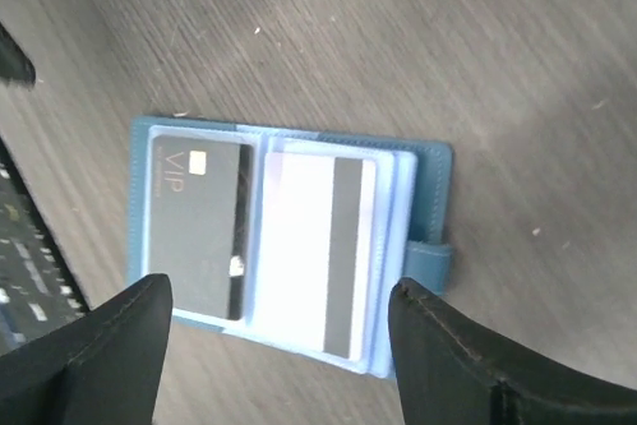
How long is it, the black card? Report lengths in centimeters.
8.5 centimeters

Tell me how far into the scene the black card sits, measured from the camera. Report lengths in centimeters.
26.3 centimeters

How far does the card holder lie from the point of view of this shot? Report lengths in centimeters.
24.4 centimeters

